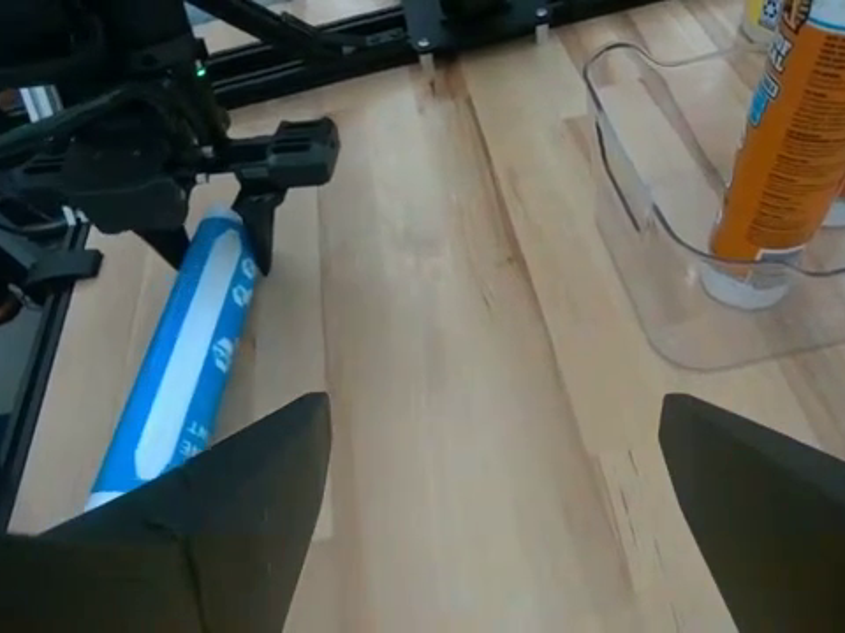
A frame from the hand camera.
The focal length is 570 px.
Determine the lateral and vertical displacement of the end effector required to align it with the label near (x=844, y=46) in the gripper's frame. 5.2 in to the right / 3.0 in up
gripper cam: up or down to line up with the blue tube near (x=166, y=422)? down
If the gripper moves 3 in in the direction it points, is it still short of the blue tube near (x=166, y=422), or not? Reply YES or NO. YES
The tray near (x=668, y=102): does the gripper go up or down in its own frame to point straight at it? up
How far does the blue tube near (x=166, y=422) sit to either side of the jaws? 6.1 in to the left
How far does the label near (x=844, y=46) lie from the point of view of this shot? ~8.0 in
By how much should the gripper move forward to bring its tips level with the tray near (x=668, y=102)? ~15.0 in
